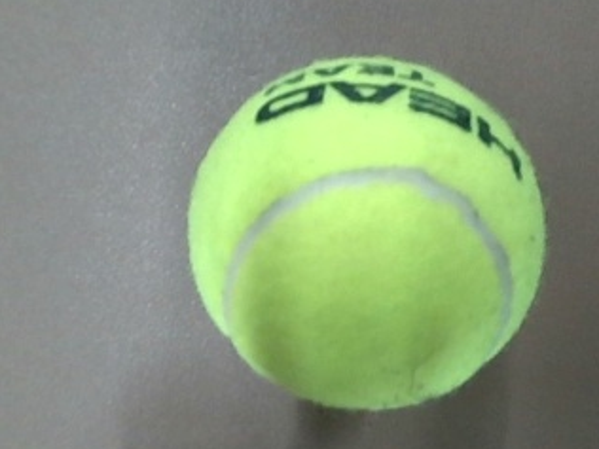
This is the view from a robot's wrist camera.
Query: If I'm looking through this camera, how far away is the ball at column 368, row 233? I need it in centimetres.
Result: approximately 11.3 centimetres
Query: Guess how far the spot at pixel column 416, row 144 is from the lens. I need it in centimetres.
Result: approximately 11.4 centimetres
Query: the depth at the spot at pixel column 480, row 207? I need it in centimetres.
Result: approximately 11.5 centimetres
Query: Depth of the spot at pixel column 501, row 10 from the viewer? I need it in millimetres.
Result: approximately 163 millimetres
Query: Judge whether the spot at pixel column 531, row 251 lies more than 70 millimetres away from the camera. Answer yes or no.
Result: yes
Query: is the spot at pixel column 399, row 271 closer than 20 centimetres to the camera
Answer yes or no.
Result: yes
